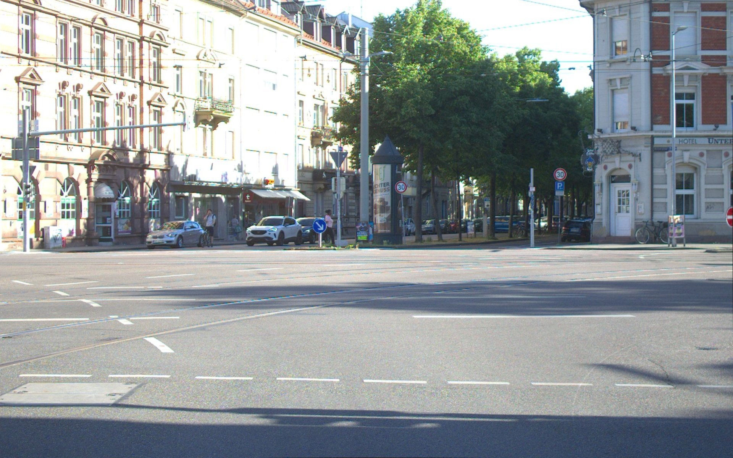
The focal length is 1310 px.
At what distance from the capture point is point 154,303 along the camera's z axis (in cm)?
1864

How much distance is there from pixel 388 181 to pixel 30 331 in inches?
2001

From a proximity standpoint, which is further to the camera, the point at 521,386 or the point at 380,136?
the point at 380,136

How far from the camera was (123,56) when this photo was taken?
70162 mm

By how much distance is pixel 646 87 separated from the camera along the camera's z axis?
5801cm

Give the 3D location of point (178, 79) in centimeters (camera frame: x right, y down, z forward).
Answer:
(-1086, -844, 7669)

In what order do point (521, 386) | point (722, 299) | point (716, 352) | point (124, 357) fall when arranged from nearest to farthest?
1. point (521, 386)
2. point (124, 357)
3. point (716, 352)
4. point (722, 299)

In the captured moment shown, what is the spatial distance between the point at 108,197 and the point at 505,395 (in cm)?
6138

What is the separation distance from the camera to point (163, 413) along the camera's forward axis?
9203mm

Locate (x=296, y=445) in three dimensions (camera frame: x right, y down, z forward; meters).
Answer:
(-0.42, 1.37, 8.14)

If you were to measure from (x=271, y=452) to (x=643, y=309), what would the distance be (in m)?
11.4

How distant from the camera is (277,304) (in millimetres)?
18811

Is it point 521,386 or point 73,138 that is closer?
point 521,386

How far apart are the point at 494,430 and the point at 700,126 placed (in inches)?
2246

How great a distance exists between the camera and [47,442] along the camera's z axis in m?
8.01

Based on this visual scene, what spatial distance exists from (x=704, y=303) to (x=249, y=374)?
10344 millimetres

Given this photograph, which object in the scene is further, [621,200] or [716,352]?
[621,200]

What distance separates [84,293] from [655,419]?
13412mm

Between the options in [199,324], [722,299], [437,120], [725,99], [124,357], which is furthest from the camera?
[437,120]

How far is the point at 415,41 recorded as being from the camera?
6789cm

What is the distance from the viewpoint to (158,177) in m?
73.7

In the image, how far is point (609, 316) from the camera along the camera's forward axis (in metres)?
17.3

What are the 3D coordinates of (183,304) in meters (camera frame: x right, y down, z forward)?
(-2.59, 1.14, 18.78)
